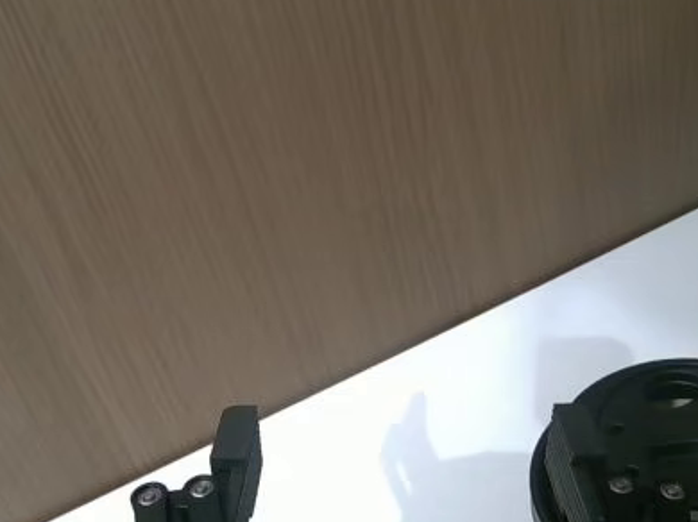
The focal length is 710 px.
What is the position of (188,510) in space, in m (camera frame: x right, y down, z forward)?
(-0.035, 0.055, 0.154)

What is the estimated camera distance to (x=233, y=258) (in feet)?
1.27

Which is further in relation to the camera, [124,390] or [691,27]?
[691,27]

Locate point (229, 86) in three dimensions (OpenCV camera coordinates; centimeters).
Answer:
(-5.9, -8.6, 35.5)

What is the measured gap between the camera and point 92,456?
38.9 cm

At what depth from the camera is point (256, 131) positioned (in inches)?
14.50

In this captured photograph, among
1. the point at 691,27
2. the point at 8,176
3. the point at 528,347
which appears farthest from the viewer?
the point at 691,27

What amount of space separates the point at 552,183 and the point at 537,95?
0.06m

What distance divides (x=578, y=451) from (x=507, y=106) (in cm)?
30.4

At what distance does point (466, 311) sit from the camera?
46.3 cm

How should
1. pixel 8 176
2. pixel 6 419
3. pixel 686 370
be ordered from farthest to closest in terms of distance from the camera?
pixel 6 419
pixel 8 176
pixel 686 370

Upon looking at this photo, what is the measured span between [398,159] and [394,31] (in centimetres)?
7.0

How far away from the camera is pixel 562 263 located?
48.4 cm

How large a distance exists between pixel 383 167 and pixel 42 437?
9.29 inches

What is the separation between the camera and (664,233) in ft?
1.61

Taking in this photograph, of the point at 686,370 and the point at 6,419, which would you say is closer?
the point at 686,370

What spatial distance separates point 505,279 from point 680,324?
0.11 metres

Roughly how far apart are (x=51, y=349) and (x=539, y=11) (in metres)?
0.33

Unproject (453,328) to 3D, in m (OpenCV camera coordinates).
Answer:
(0.068, 0.044, 0.456)

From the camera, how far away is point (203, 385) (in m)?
0.40

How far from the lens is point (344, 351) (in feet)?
1.43

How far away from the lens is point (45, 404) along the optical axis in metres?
0.37
